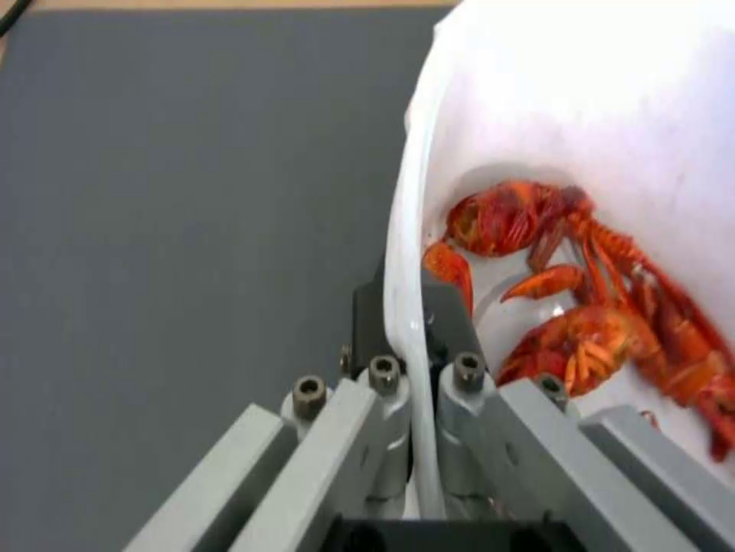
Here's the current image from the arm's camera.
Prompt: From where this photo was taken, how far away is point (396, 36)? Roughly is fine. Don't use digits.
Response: twenty-nine centimetres

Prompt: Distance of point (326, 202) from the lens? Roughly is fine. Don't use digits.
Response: twenty-four centimetres

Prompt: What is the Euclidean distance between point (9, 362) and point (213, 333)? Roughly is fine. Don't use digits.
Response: ten centimetres

